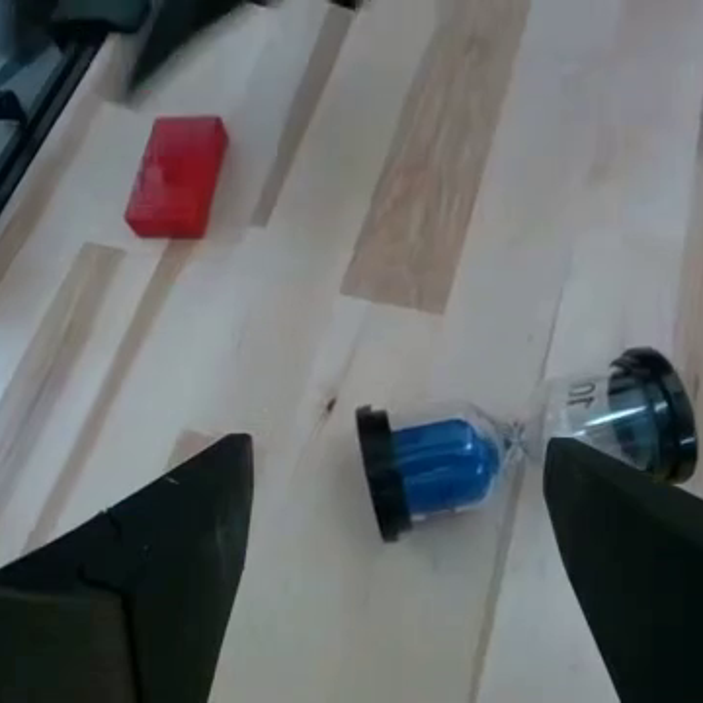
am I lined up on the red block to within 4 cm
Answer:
No
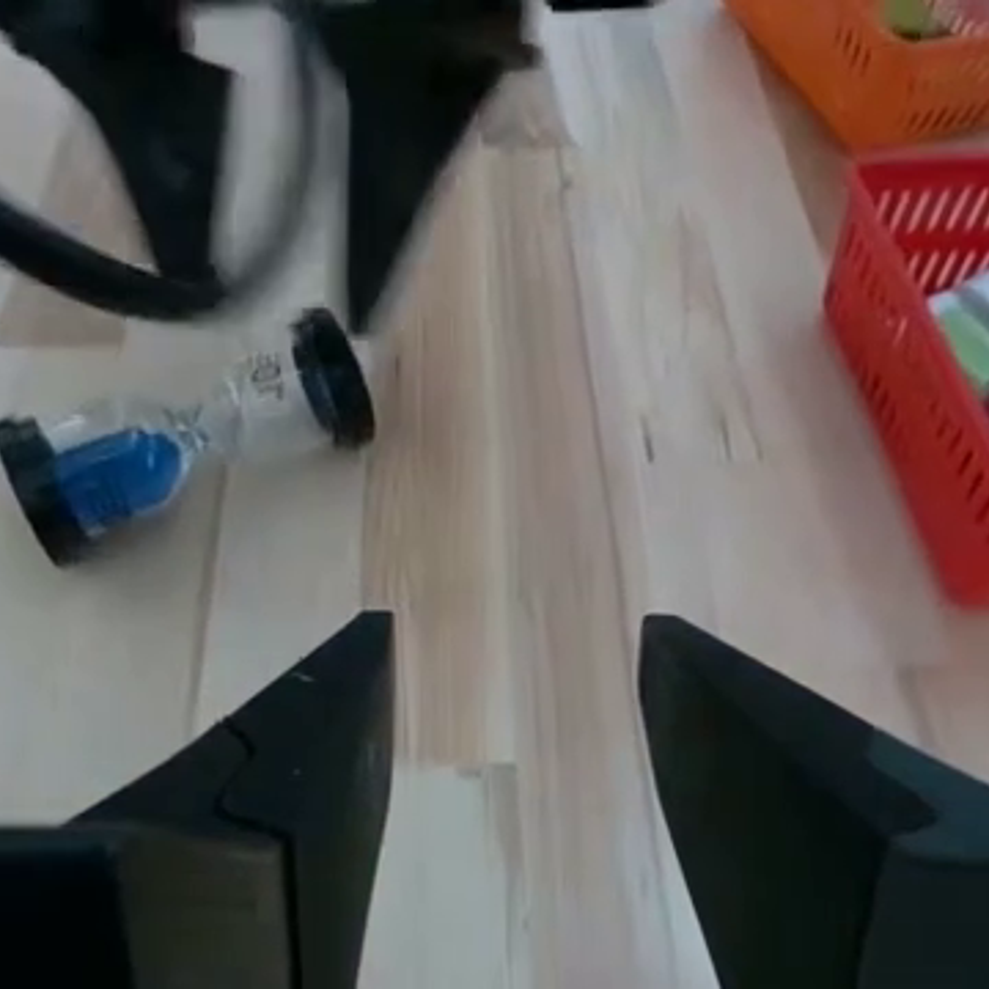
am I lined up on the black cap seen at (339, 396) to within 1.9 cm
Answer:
No
